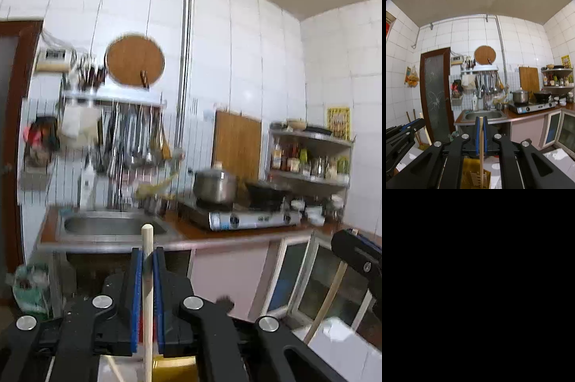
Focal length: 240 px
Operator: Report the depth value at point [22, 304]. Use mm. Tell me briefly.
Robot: 846 millimeters.
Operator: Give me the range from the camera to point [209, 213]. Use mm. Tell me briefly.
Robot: Close to 1118 millimeters.
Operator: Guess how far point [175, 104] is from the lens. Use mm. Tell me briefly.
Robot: 1467 millimeters.
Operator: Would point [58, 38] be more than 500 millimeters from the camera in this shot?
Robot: yes
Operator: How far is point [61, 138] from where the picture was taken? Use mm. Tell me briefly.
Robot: Roughly 1072 millimeters from the viewpoint.
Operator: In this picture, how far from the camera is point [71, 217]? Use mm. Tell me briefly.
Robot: I'd say 1060 millimeters.
